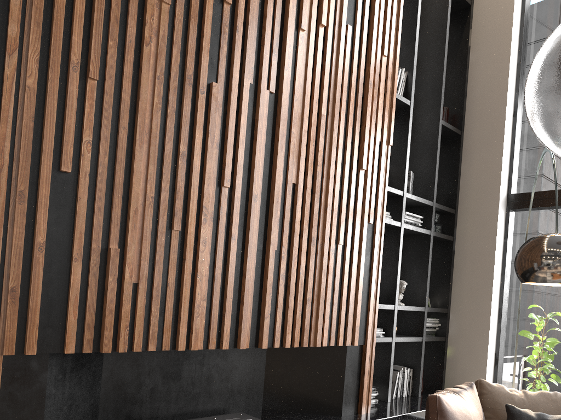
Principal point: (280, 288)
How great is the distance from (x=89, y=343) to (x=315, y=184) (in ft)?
5.94

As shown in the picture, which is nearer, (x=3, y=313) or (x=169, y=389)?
(x=3, y=313)

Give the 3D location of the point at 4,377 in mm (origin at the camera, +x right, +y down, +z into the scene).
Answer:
(-1205, 393, 2095)

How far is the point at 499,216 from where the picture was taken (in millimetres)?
4678

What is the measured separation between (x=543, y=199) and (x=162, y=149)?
12.1 ft

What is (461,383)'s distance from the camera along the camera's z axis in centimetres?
482

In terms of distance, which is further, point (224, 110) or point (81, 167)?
point (224, 110)

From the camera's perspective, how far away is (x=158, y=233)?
2.52 m

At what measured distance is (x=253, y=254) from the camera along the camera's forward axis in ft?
9.72

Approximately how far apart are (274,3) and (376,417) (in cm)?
298

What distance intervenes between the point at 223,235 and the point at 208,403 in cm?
125

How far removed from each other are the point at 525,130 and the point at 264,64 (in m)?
3.16

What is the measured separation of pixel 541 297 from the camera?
15.0ft

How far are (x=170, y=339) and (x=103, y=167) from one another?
0.95m

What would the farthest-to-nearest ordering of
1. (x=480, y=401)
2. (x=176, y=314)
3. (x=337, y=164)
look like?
(x=337, y=164), (x=480, y=401), (x=176, y=314)

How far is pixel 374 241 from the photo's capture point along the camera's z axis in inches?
149

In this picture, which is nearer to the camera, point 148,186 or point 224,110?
point 148,186

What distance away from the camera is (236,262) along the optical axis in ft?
9.50

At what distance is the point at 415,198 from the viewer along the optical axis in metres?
4.43

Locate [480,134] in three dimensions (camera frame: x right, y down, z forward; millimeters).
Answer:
(2016, -1549, 4842)

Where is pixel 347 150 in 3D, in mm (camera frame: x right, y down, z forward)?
(485, -1003, 3497)

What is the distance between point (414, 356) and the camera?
468cm

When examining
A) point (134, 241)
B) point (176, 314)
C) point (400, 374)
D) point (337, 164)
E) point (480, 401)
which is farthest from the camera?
point (400, 374)
